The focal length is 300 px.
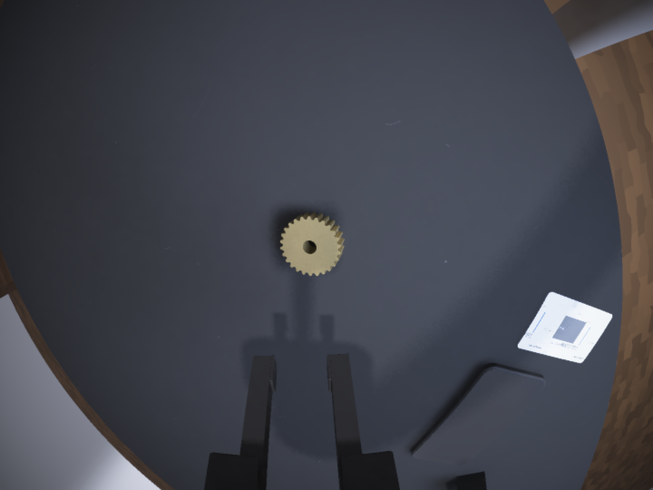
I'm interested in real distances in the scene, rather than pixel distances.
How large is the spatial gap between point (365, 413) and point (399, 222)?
19.0cm

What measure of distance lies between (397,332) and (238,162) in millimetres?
172

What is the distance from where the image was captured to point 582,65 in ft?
1.798

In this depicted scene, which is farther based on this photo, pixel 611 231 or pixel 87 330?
pixel 87 330

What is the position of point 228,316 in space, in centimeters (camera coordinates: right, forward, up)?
(-8.8, 24.8, -6.3)

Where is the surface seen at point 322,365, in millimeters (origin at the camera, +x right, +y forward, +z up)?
(-4, 243, -104)

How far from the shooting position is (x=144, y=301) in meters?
0.274

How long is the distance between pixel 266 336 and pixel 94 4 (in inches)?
15.84

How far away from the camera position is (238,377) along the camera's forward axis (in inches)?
10.85

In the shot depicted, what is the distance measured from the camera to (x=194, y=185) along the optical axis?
21.3 centimetres

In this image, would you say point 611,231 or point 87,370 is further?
point 87,370

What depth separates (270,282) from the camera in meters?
0.225

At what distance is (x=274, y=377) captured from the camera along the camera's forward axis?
0.128 meters

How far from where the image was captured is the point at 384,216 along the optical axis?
0.619 feet

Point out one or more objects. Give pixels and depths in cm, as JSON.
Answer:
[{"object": "card", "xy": [564, 328], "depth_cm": 18.1}, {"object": "gear", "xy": [307, 252], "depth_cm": 19.6}]

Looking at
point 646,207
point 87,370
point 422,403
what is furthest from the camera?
point 646,207

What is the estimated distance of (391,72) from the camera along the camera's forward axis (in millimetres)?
157

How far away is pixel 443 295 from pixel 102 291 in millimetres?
378
